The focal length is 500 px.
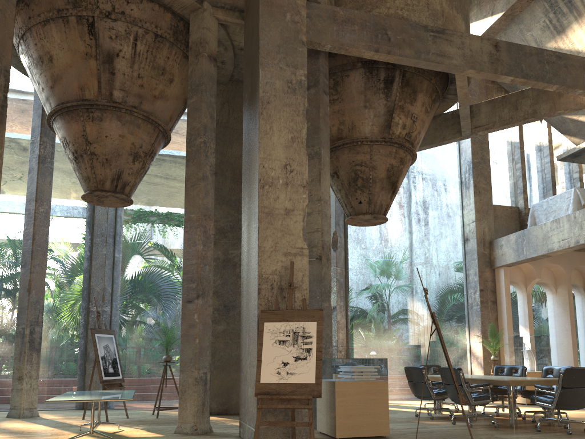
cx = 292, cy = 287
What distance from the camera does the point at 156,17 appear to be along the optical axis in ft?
25.1

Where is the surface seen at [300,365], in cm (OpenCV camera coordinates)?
(8, 81, 521)

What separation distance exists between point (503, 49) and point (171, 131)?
5.86 meters

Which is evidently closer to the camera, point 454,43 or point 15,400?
point 454,43

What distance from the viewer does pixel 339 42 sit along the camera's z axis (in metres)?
7.61

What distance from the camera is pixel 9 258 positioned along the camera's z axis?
40037 mm

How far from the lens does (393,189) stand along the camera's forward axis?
948 centimetres

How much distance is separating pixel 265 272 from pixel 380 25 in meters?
4.71

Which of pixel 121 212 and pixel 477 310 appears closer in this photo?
pixel 477 310

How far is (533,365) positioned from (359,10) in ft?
142

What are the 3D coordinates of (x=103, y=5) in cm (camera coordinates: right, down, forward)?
(-275, -410, 731)

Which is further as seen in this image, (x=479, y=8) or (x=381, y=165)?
(x=479, y=8)

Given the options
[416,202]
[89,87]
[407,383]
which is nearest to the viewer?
[89,87]

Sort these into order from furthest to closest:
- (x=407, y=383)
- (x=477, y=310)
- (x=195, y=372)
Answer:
(x=407, y=383), (x=477, y=310), (x=195, y=372)

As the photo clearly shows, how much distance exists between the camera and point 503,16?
40.6 ft

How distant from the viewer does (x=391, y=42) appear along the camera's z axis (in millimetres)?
7872

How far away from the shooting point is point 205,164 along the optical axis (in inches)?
290

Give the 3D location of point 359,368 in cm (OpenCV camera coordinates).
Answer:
(402, 492, 3033)

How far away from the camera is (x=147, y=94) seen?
7.95 meters

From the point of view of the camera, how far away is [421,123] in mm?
9355

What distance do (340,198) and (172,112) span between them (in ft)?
11.2

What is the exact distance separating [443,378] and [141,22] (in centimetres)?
713

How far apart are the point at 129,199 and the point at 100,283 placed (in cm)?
291
